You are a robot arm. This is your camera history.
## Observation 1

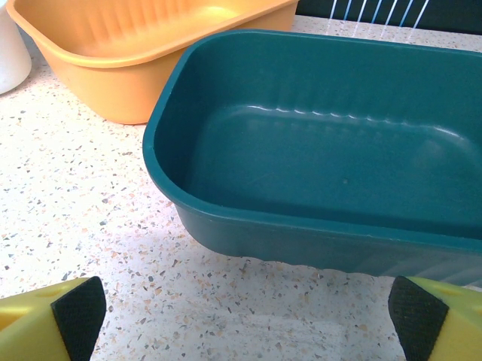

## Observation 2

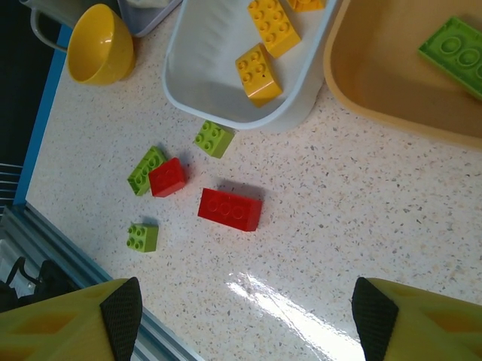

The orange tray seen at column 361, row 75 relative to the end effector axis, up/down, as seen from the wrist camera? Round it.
A correction of 4 cm up.
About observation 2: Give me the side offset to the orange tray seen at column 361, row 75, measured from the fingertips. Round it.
Looks like 10 cm right.
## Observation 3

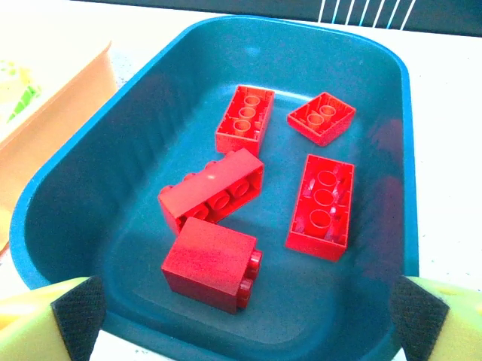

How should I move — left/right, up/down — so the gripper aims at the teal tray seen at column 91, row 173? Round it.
Roughly 8 cm left and 1 cm up.
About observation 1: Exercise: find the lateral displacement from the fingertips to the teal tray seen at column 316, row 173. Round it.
Estimate: 5 cm right.
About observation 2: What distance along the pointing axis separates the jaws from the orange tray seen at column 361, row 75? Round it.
Looks like 21 cm.
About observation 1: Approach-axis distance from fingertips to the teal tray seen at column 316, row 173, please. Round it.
About 13 cm.
